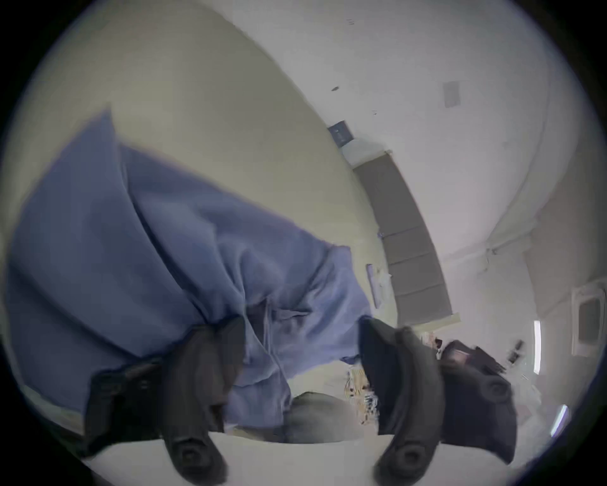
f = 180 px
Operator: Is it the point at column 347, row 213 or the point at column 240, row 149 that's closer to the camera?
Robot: point at column 240, row 149
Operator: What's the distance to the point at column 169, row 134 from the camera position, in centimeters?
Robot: 11.5
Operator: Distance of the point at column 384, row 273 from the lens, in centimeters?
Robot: 75.9
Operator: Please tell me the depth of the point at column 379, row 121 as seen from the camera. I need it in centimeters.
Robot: 96.3
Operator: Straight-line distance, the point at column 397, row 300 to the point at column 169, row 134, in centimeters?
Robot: 93.3
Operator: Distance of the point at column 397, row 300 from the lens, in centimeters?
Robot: 75.5
